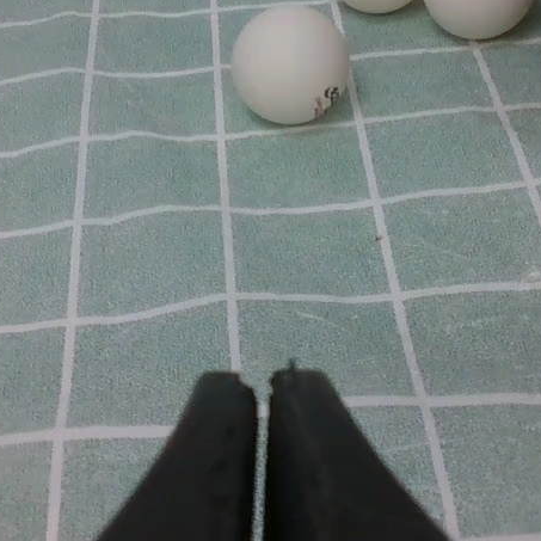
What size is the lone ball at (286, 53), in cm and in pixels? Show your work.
Real size: about 4.0 cm
Endpoints: (274, 6), (306, 124)
Size in the image = sqrt((306 - 274)^2 + (124 - 6)^2) = 122 px
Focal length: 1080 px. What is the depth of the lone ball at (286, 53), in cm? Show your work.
Distance = focal length * real size / size in the image = 1080 * 4.0 / 122 = 35.4 cm
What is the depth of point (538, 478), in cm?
26.0
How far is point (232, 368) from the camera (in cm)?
29.0
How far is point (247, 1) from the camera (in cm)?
42.5
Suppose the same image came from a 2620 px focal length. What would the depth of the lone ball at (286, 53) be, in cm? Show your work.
Distance = focal length * real size / size in the image = 2620 * 4.0 / 122 = 85.9 cm
